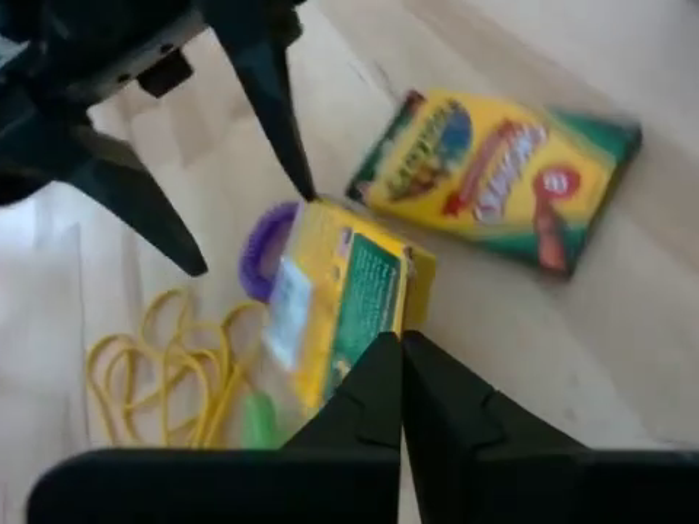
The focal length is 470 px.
(1) Which is nearer in depth, the point at [439, 31] or the point at [584, 303]? Answer in a sentence.
Solution: It's the point at [584, 303].
(2) Depth to the point at [546, 157], please. (Unit: metres) Tell me briefly.
Solution: Approximately 0.192 metres.
(3) For the point at [258, 83] and the point at [529, 470], which is farther from the camera? Answer in a sentence.
Solution: The point at [258, 83] is further.
(4) Is the point at [2, 348] less than 0.5 metres from the camera? Reply YES or NO.
Solution: YES
(5) How far are the point at [546, 157] and the point at [529, 470] from each other in metres? Answer in a sentence.
Solution: My estimate is 0.173 metres.
(6) What is the distance between the camera and the point at [233, 188] in metres? Answer in a sentence.
Solution: It's about 0.283 metres away.
(7) For the log: distance between the point at [584, 303] and the point at [258, 83] in metres? Tell me briefly.
Solution: Close to 0.142 metres.
(8) what's the real distance the point at [233, 188] to the point at [439, 31]
(Unit: metres) Tell me briefly.
Solution: Approximately 0.152 metres.
